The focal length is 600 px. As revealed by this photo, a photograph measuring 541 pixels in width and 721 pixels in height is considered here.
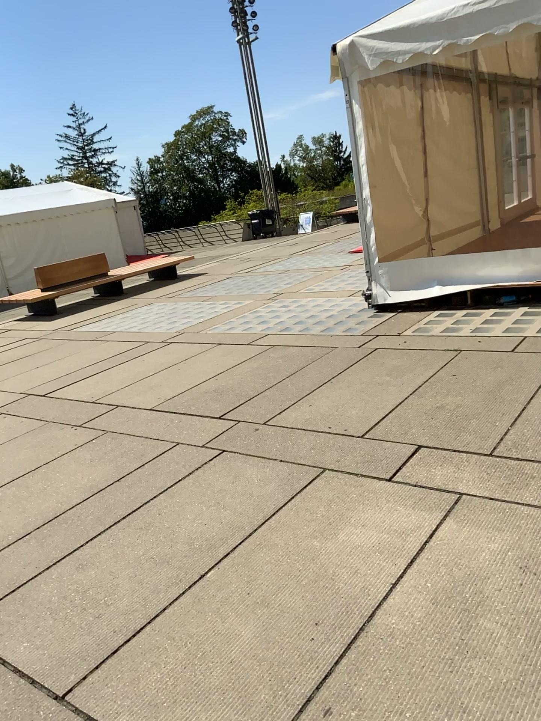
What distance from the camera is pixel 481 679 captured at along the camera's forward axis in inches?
70.4

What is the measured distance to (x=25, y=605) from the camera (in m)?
2.50

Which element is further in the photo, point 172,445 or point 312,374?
point 312,374

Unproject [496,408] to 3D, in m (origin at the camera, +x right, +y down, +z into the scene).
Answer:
(1.39, 0.34, 3.68)

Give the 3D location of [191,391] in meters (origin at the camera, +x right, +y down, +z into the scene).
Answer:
(-0.64, 0.32, 4.98)

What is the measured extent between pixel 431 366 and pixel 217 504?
223 cm

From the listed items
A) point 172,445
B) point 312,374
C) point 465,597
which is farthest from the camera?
point 312,374

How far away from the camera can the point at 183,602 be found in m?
2.36

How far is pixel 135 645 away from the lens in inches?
85.4

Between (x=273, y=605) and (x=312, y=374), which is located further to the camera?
(x=312, y=374)

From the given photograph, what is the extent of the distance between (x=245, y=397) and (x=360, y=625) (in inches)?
104

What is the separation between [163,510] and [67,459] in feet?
3.82

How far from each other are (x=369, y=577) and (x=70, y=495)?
1.89 metres

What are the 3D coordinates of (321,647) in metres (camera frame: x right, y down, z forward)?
(0.17, 0.99, 2.01)

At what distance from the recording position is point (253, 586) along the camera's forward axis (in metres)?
2.39

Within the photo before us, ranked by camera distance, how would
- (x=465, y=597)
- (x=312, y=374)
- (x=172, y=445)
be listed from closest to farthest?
(x=465, y=597) → (x=172, y=445) → (x=312, y=374)

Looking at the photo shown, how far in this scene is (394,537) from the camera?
2.56 m

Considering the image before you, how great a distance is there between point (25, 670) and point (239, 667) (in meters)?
0.79

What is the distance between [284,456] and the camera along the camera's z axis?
11.5 ft

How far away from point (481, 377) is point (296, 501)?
1908 millimetres

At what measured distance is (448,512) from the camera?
268 centimetres

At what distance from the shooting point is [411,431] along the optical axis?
3564mm
